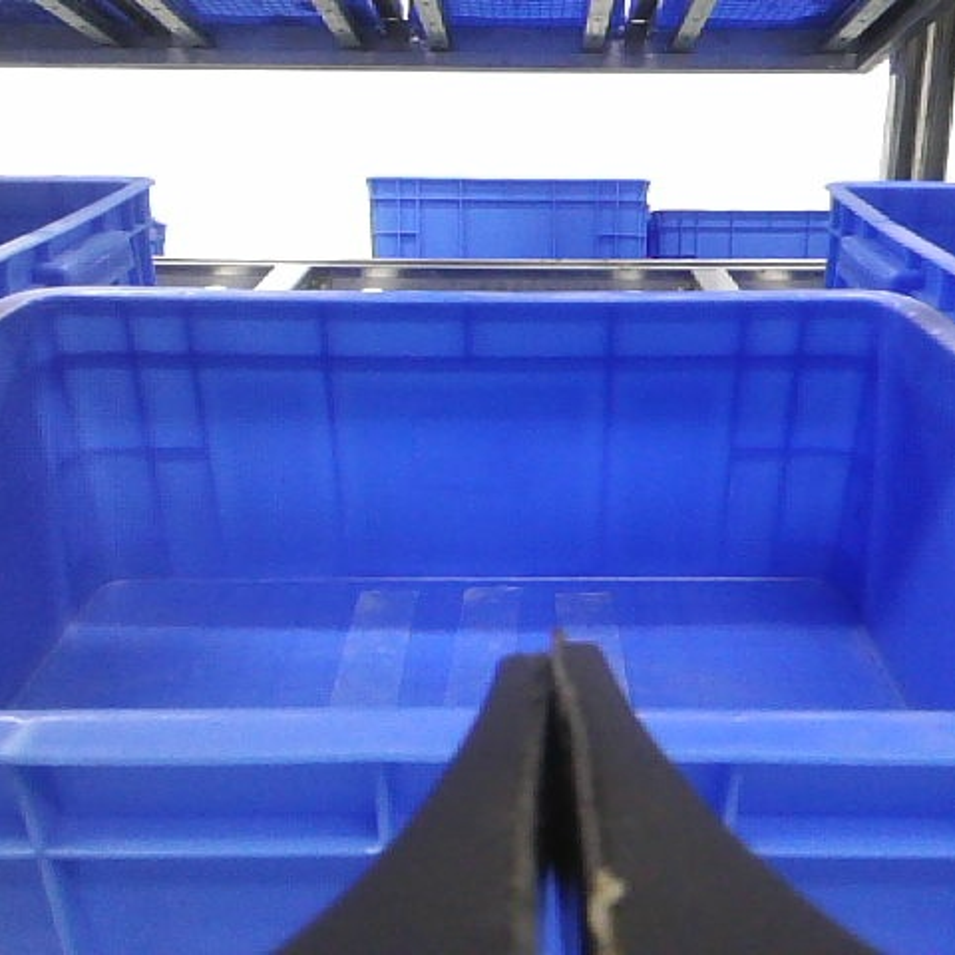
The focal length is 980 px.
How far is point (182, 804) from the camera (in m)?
0.198
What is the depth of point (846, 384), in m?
0.492
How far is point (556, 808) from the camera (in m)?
0.095
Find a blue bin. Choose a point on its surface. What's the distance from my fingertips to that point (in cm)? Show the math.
Where the fingertips would meet: pixel (558, 723), depth ~ 11.7 cm
Blue bin: pixel (422, 217), depth ~ 151.5 cm
Forward = object depth - fingertip depth = 151.5 - 11.7 = 139.8 cm
Right of the fingertips ~ -17.4 cm
Down from the fingertips ~ -39.8 cm
Distance = sqrt(forward**2 + right**2 + down**2) = sqrt(139.8**2 + (-17.4)**2 + (-39.8)**2) = 146.4 cm
